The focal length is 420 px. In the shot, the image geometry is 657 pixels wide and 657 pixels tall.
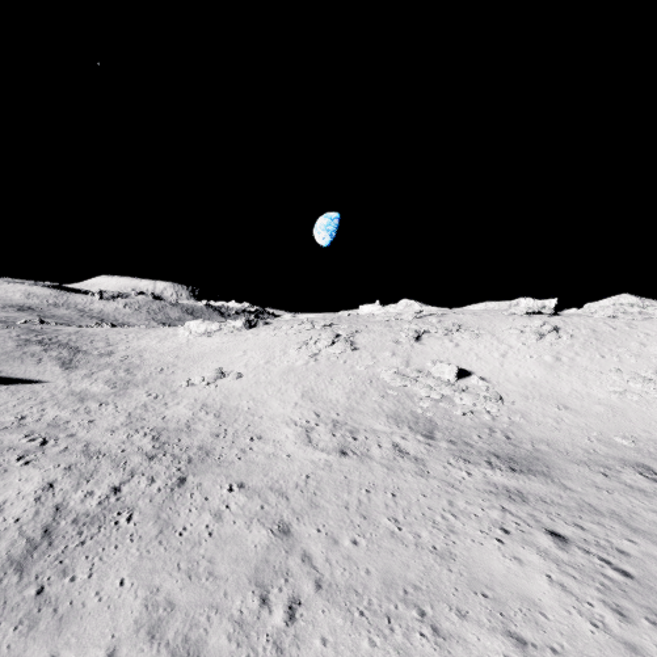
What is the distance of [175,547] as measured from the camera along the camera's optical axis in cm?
1480

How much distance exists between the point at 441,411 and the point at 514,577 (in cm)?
1755

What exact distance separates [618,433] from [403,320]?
27.6 m

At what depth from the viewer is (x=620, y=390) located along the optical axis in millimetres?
31126

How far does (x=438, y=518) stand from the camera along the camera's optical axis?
16427 mm

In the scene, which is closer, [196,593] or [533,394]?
[196,593]

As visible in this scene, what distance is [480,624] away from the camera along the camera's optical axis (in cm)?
1115

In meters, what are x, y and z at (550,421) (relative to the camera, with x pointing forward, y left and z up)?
(28.09, -15.25, -6.50)

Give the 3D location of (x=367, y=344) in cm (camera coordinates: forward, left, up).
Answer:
(4348, -419, -182)

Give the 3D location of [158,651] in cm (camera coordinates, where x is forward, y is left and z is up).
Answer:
(1071, 438, -838)

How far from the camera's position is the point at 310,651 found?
34.8 feet

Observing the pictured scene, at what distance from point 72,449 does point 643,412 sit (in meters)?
36.5

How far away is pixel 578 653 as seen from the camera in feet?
33.1

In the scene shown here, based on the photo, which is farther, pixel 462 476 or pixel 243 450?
pixel 243 450

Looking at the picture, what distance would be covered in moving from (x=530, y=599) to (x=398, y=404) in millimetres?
19722

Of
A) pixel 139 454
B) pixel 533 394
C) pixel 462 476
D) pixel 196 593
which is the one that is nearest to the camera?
pixel 196 593

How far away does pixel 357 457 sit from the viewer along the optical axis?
900 inches

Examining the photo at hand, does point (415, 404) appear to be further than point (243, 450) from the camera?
Yes

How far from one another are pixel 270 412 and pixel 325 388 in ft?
18.6

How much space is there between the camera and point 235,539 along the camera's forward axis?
15.2 metres

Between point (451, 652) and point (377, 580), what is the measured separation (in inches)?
124

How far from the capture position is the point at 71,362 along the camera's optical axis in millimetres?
45922

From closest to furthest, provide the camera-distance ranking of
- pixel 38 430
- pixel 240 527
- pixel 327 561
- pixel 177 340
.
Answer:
pixel 327 561 < pixel 240 527 < pixel 38 430 < pixel 177 340
